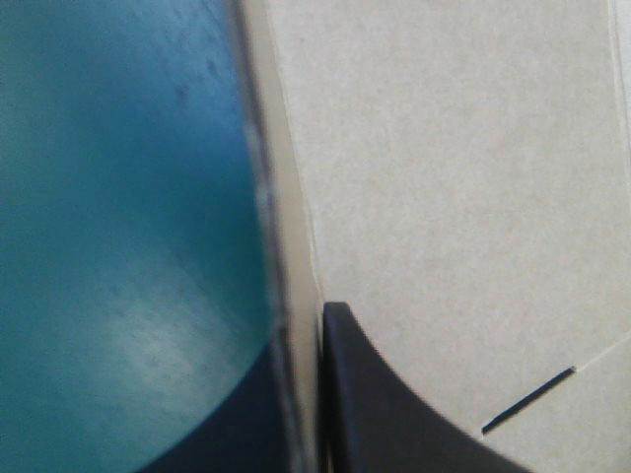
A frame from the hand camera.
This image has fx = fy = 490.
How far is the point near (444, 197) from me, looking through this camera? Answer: 230 mm
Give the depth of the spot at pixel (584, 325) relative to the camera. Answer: 242 mm
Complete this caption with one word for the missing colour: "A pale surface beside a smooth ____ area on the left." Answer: Blue
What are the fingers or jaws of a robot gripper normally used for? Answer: Grasping and holding objects
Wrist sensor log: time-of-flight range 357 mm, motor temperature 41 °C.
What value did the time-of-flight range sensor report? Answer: 357 mm
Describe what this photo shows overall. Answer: This is a close-up view of a pale beige, flat surface with a blurry rounded edge running down the middle of the picture. To the left is a smooth area that goes from blue to teal, and a dark, blurry shape rises from the bottom. At the lower right, a thin light line meets a short dark slit in the pale surface.
